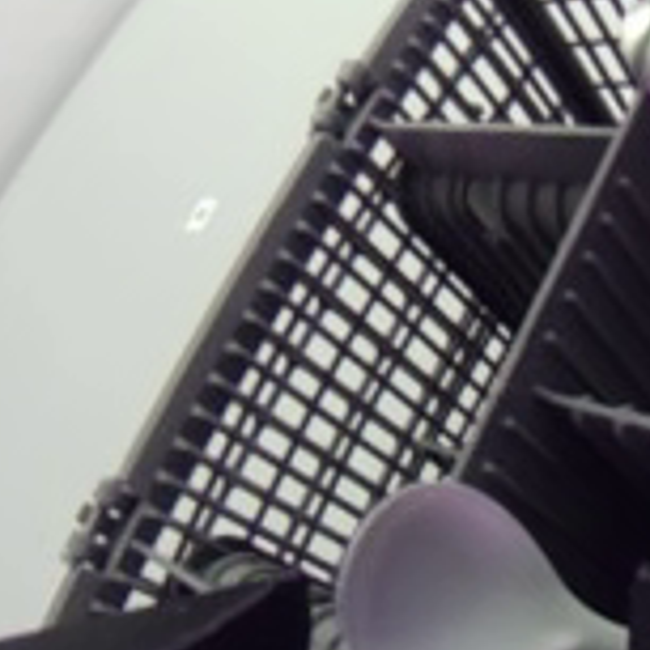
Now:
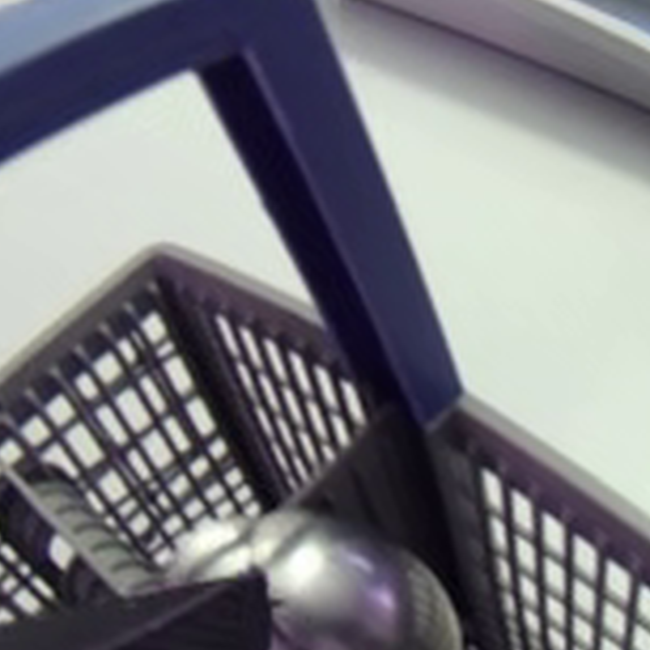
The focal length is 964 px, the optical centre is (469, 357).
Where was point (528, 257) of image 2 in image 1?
out of view
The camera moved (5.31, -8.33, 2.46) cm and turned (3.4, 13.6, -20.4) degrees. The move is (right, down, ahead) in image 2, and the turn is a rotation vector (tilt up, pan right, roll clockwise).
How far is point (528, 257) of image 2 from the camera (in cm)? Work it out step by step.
In image 1: out of view, so can't triangulate
Depth by eye ≈ 35.1 cm
